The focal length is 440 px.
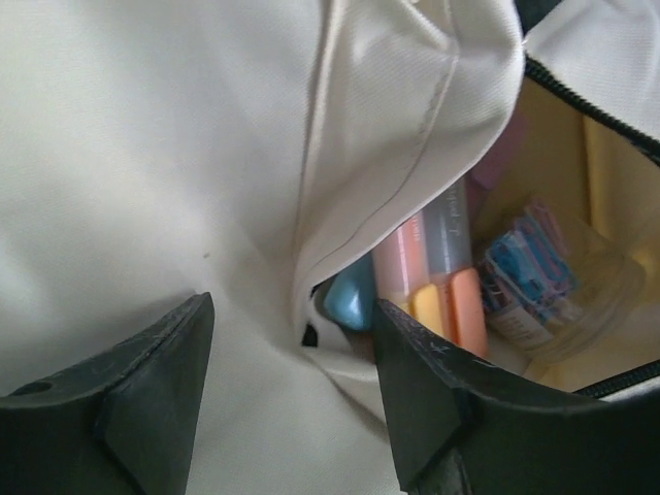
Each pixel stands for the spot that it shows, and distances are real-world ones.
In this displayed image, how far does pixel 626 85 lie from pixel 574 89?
0.049 ft

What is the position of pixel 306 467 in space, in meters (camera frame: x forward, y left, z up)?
(0.153, 0.008, -0.077)

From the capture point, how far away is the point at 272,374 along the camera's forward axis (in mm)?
153

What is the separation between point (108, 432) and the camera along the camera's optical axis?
6.5 cm

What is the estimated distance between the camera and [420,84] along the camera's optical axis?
0.400ft

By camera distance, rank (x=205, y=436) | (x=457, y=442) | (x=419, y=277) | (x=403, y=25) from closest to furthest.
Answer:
(x=457, y=442)
(x=403, y=25)
(x=205, y=436)
(x=419, y=277)

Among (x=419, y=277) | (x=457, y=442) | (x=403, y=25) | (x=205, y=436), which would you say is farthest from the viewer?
(x=419, y=277)

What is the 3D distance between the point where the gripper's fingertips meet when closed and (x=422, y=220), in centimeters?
5.7

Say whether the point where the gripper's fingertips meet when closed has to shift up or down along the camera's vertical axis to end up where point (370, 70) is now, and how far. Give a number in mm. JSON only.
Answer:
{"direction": "up", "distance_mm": 69}

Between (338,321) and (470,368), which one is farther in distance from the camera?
(338,321)

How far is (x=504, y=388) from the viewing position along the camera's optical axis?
2.99 inches

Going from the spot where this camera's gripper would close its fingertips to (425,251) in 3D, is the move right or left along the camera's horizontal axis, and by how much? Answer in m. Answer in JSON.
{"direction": "right", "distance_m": 0.048}

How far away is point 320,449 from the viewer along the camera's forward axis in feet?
0.51

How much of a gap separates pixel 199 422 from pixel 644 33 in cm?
17.1

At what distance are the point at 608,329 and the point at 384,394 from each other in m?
0.10

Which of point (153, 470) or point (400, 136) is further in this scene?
point (400, 136)

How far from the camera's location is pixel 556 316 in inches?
7.11

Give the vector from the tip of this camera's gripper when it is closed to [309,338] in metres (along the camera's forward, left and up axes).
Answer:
(0.011, -0.006, -0.013)

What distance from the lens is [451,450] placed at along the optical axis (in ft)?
0.24

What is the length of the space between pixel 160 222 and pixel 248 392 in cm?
6.4

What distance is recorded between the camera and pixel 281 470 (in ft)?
0.49

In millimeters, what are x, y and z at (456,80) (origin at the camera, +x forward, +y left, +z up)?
(119, -33, 43)

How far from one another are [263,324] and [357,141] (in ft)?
0.23

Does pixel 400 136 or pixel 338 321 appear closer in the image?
pixel 400 136

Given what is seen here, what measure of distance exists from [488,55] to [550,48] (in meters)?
0.02

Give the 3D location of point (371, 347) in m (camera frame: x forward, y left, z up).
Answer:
(0.164, -0.015, -0.037)

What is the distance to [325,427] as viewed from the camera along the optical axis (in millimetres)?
159
